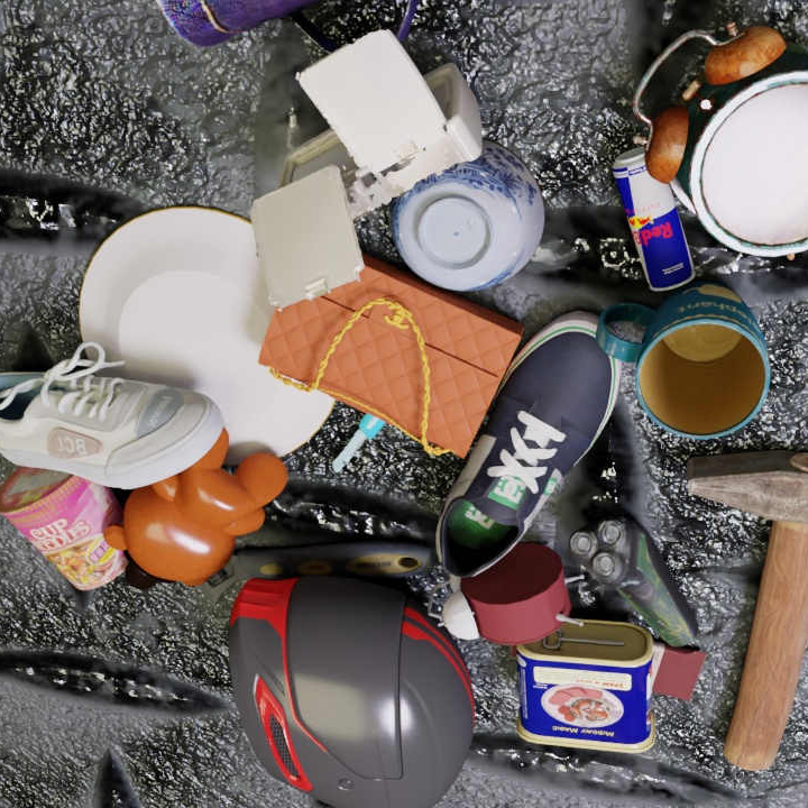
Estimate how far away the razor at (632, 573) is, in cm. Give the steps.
Opposite edges: (585, 526), (697, 644)
Real size across the line of sight ≈ 12.9 cm
Size in pixels = √((697 − 585)² + (644 − 526)²) = 163 px
Focal length ≈ 1030 px
Distance = focal length × real size ÷ size in pixels = 1030 × 12.9 ÷ 163 = 81.5 cm
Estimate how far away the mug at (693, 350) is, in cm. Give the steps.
Opposite edges: (600, 345), (766, 345)
Real size across the line of sight ≈ 11.2 cm
Size in pixels = 766 − 600 = 166 px
Distance = focal length × real size ÷ size in pixels = 1030 × 11.2 ÷ 166 = 69.5 cm
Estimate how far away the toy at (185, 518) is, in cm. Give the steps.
Opposite edges: (128, 572), (286, 469)
Real size across the line of sight ≈ 16.0 cm
Size in pixels = √((286 − 128)² + (572 − 469)²) = 189 px
Distance = focal length × real size ÷ size in pixels = 1030 × 16.0 ÷ 189 = 87.2 cm
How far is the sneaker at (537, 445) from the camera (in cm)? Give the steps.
Opposite edges: (596, 314), (463, 578)
Real size across the line of sight ≈ 22.3 cm
Size in pixels = √((596 − 463)² + (578 − 314)²) = 296 px
Distance = focal length × real size ÷ size in pixels = 1030 × 22.3 ÷ 296 = 77.6 cm
